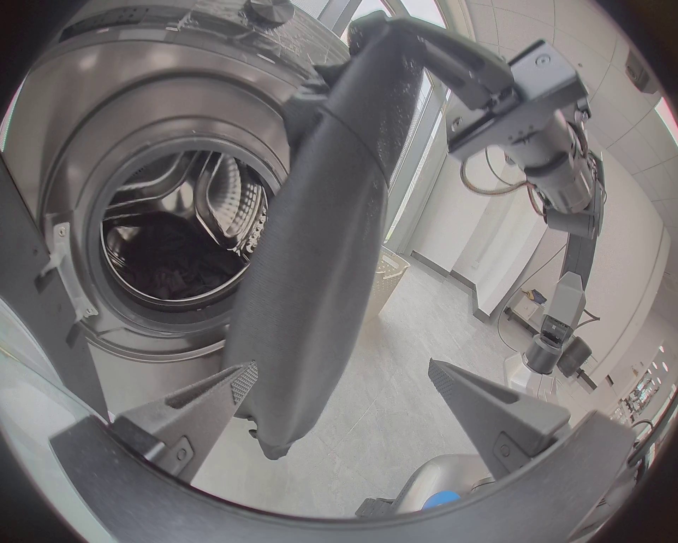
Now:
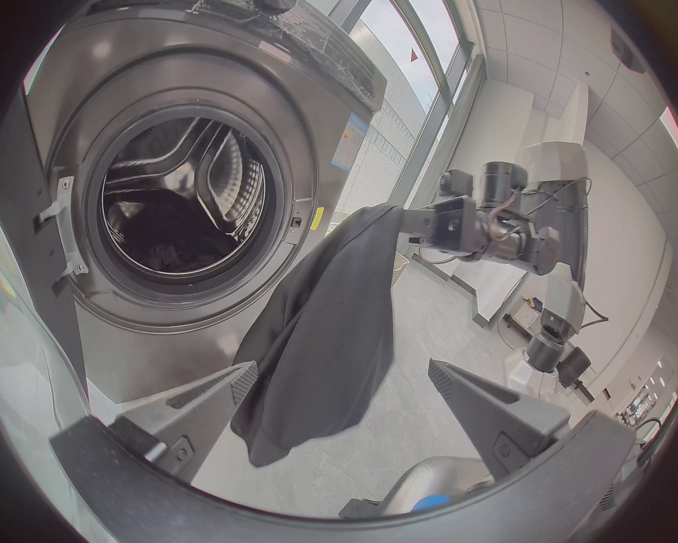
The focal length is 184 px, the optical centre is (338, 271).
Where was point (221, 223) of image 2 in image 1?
[222, 239]
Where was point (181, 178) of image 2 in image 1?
[178, 197]
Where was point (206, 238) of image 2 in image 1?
[209, 256]
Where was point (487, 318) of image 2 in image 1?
[488, 313]
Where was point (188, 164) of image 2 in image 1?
[185, 184]
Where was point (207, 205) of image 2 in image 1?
[206, 223]
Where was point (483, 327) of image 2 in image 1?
[484, 321]
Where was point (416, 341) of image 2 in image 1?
[419, 341]
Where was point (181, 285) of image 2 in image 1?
[190, 311]
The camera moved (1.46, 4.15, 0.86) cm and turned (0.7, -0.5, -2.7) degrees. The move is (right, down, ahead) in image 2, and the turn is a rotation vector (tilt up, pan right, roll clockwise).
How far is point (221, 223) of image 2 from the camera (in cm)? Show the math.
Match in image 1: (222, 239)
Lens distortion: too large to triangulate
Estimated depth ≈ 51.7 cm
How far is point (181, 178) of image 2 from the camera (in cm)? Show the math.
Match in image 1: (178, 197)
Lens distortion: too large to triangulate
Estimated depth ≈ 34.9 cm
